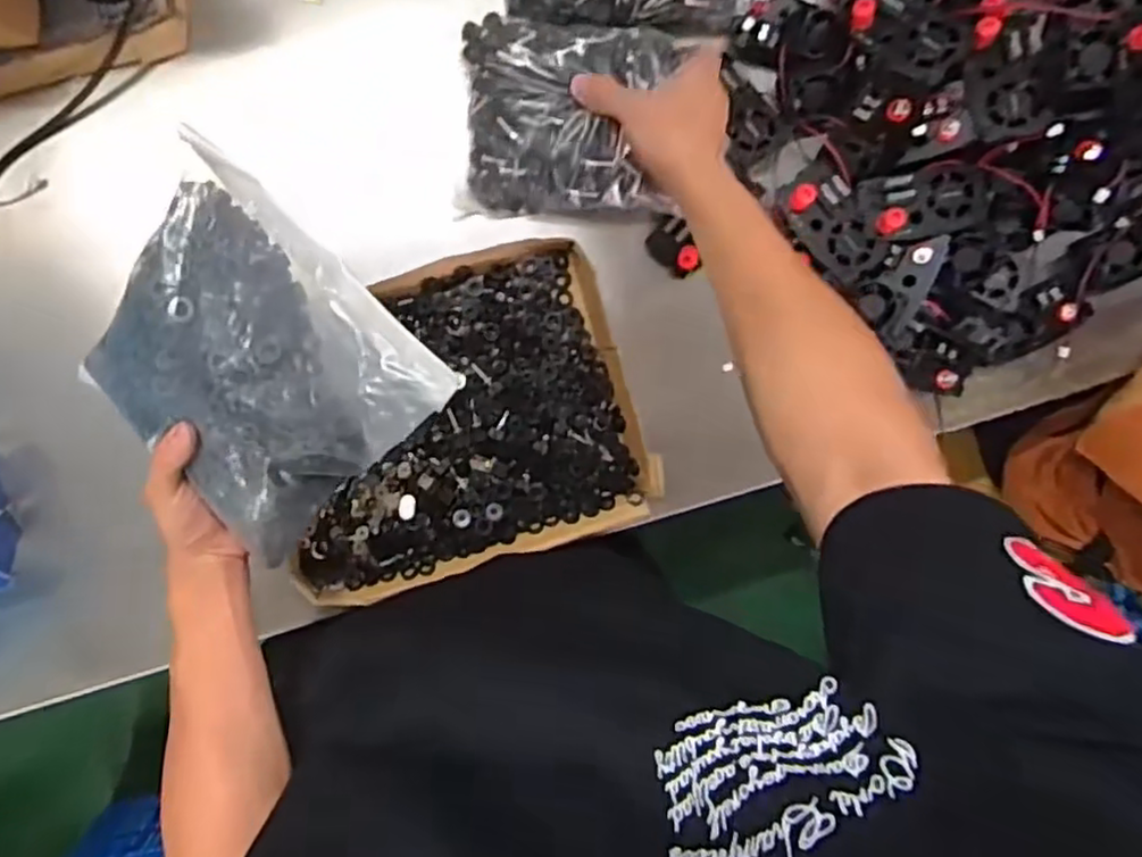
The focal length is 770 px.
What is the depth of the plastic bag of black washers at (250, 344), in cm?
48.6
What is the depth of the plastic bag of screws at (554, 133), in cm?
62.2
